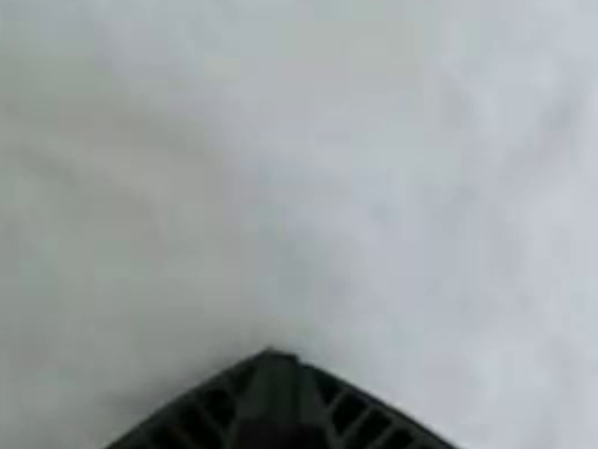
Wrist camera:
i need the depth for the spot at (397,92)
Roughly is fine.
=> 0.11 metres
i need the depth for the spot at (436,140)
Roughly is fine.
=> 0.11 metres
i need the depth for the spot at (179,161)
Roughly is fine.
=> 0.11 metres
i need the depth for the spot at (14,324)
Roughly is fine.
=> 0.12 metres
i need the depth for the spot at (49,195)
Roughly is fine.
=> 0.11 metres
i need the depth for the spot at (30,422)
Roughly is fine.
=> 0.12 metres
